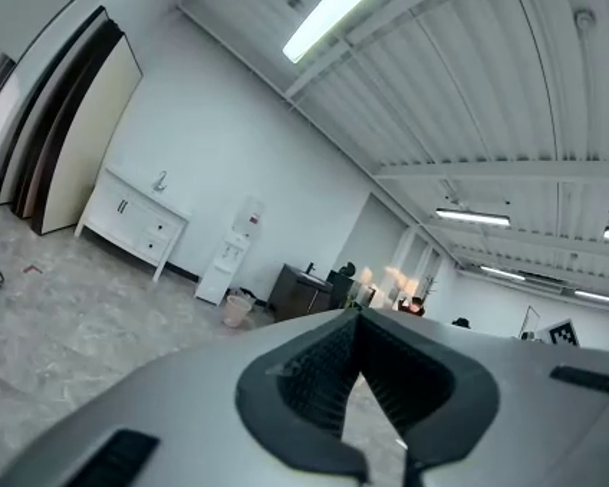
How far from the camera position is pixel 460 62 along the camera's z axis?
40.17 inches

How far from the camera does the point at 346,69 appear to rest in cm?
182.2

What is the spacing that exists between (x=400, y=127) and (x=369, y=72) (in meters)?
0.807

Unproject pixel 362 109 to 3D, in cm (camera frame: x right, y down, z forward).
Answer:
(66.7, -166.5, 231.3)

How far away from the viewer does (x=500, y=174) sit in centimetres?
162.6

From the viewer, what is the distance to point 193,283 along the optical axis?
9.292ft

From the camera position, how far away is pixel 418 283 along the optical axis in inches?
189.52

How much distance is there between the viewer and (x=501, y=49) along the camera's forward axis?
2.326 ft

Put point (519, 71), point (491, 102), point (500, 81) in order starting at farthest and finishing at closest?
point (491, 102), point (500, 81), point (519, 71)

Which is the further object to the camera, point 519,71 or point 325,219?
point 325,219

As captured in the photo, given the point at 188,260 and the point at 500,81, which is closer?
the point at 500,81

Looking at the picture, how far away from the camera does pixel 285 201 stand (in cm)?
315.1

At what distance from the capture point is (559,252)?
2259 mm

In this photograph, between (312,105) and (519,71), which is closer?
(519,71)

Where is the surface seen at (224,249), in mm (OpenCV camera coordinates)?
(-908, 77, 2531)

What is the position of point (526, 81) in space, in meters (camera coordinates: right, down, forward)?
(1.560, -1.154, 0.764)

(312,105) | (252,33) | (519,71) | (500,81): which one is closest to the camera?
(519,71)

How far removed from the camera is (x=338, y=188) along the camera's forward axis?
11.379 feet

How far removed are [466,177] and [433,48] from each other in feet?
5.161

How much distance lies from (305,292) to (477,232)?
3.364 m

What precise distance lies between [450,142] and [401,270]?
3.269m

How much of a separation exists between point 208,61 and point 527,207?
4779 millimetres

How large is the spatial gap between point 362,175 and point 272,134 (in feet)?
5.668
